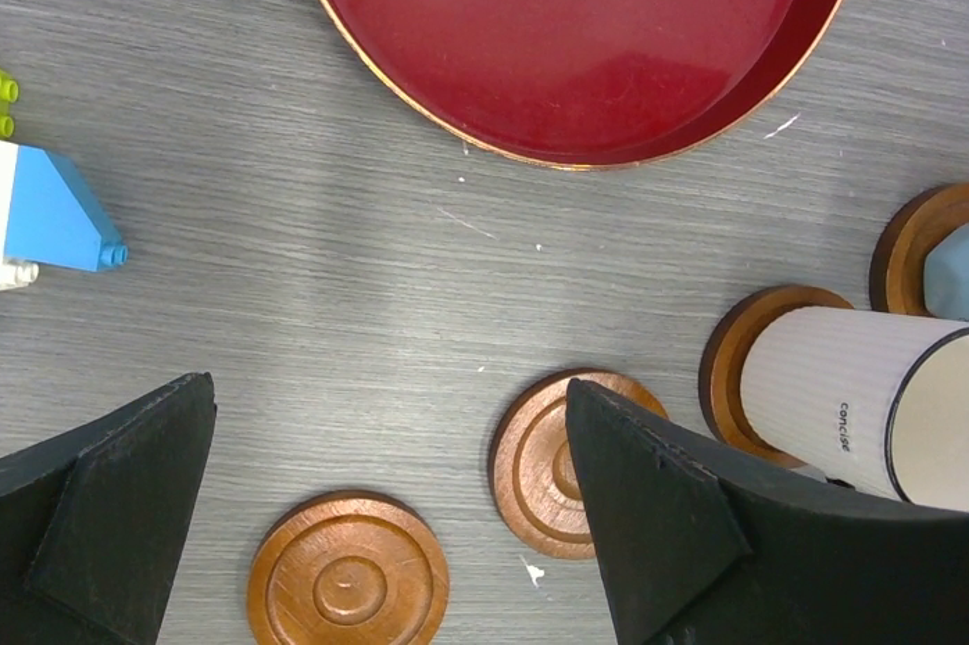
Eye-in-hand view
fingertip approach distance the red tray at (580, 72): 217 mm
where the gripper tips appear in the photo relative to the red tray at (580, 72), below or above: below
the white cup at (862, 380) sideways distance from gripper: 210 mm right
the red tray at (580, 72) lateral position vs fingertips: 98 mm right
